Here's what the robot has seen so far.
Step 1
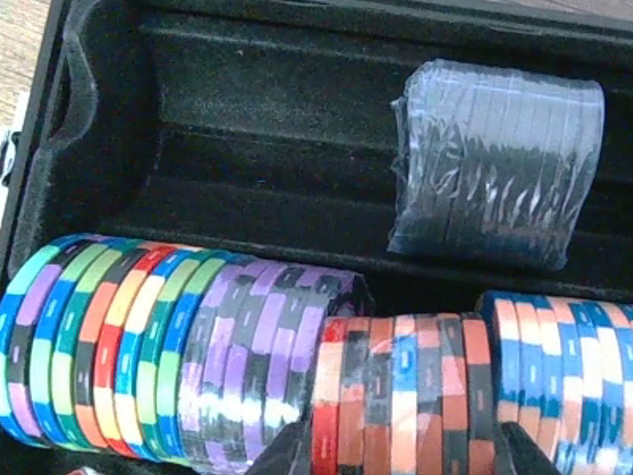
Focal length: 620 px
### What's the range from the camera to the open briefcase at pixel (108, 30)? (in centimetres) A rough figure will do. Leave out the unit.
12

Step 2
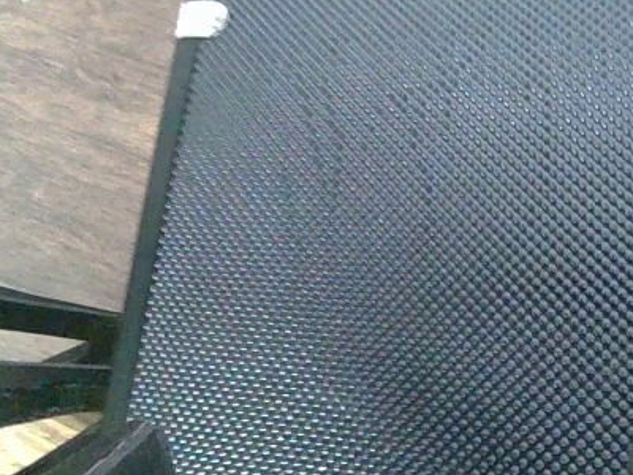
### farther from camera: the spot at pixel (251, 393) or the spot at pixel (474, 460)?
spot at pixel (251, 393)

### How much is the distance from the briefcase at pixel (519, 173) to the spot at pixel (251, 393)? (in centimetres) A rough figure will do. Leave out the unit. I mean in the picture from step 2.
8

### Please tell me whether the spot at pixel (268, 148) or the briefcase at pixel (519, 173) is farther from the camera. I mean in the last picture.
spot at pixel (268, 148)

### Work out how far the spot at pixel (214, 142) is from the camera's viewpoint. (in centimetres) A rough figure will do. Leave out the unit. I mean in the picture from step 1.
15

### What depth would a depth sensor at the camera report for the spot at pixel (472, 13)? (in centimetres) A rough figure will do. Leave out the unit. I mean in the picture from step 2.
14

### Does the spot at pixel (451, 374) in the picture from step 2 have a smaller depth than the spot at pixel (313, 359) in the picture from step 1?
No.

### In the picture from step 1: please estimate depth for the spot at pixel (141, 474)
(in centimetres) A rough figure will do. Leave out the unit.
12

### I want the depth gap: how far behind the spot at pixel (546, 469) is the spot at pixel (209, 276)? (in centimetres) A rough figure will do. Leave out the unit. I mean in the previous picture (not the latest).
4

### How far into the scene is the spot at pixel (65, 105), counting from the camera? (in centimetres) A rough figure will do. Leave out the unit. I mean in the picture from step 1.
13

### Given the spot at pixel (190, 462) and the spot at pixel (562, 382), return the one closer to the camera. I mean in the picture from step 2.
spot at pixel (562, 382)

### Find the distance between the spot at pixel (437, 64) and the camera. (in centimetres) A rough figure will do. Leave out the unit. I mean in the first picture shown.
11

